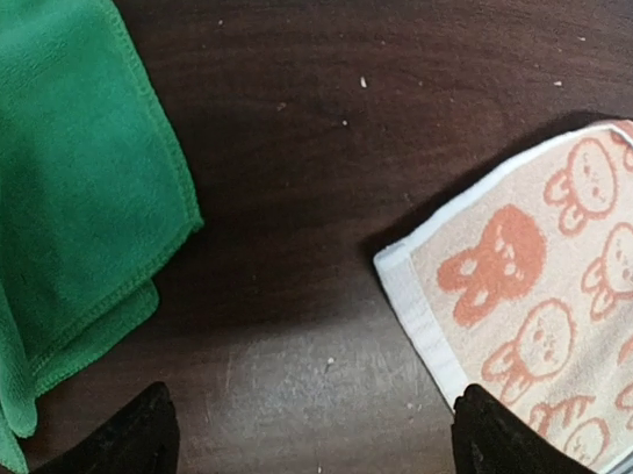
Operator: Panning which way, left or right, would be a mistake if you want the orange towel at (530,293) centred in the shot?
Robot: left
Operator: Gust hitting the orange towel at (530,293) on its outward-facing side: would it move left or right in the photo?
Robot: left
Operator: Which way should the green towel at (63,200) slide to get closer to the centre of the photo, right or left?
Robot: right
